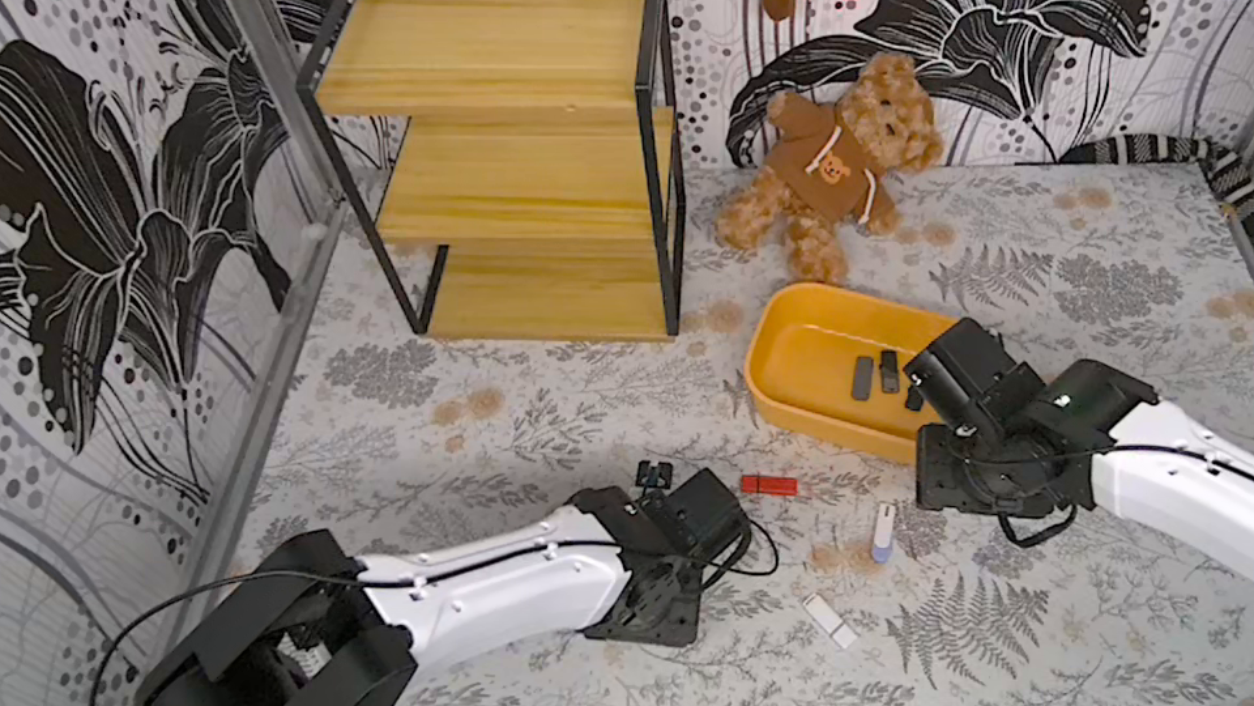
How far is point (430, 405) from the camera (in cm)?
102.8
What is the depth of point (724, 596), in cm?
89.1
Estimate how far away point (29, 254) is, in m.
0.75
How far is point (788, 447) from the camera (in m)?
0.99
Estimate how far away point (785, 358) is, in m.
1.06
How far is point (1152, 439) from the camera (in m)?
0.55
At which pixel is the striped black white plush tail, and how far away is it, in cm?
(1218, 161), 123.4 cm
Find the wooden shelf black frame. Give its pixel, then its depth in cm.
(506, 141), 103.9 cm
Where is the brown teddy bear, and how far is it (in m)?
(836, 166), 1.122 m
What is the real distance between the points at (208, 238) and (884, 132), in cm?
74.5
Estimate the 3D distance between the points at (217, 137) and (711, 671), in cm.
75.3
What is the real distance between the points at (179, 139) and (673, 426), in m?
0.57
